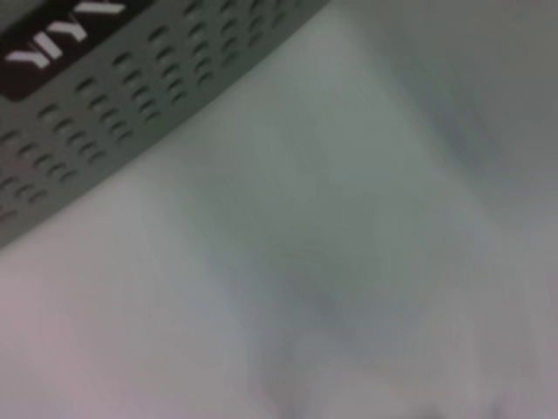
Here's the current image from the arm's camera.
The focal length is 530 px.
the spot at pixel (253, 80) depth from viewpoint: 207 millimeters
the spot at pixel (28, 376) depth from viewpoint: 189 millimeters
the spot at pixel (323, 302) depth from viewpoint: 199 millimeters
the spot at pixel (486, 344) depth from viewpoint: 201 millimeters
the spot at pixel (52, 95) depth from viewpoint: 116 millimeters
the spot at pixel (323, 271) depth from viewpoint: 200 millimeters
